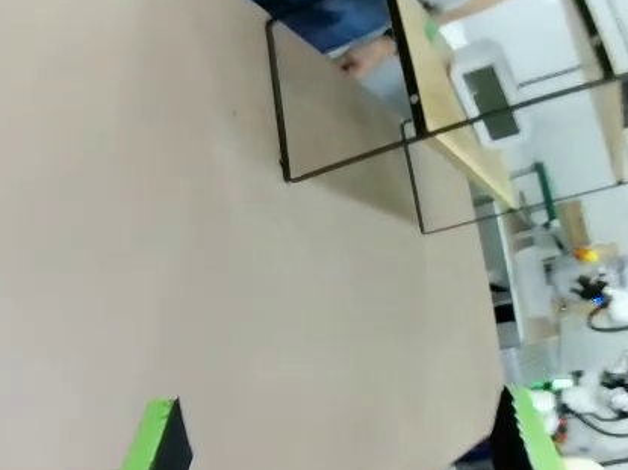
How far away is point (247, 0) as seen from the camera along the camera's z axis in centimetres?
60.2

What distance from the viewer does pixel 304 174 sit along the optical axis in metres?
0.595

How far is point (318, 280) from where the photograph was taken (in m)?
0.584

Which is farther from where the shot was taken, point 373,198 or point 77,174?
point 373,198

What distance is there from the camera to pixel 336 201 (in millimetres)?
663

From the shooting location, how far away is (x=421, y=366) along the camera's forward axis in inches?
30.22

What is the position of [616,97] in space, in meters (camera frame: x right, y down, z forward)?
(0.308, -0.143, 0.489)

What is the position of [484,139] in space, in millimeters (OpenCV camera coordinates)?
(224, -126, 689)

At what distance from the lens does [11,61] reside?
1.033 ft

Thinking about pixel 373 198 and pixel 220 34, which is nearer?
pixel 220 34

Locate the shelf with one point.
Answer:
(466,136)

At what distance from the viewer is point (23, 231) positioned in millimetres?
301

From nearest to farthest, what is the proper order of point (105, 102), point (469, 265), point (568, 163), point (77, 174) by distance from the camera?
point (77, 174) → point (105, 102) → point (469, 265) → point (568, 163)

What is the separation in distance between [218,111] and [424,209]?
1.736 ft

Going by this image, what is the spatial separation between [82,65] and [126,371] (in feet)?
0.734

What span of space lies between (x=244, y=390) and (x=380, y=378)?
0.259 m

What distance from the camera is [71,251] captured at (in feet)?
1.084

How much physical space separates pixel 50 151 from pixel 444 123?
0.385 m
